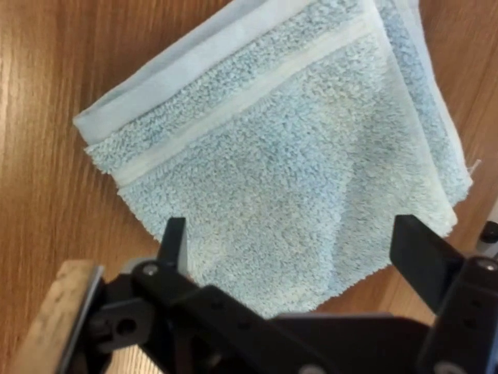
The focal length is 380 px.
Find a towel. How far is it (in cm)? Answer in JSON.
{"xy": [275, 135], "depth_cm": 19.6}
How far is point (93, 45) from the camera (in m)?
0.175
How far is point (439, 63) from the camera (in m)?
0.218
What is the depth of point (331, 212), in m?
0.226
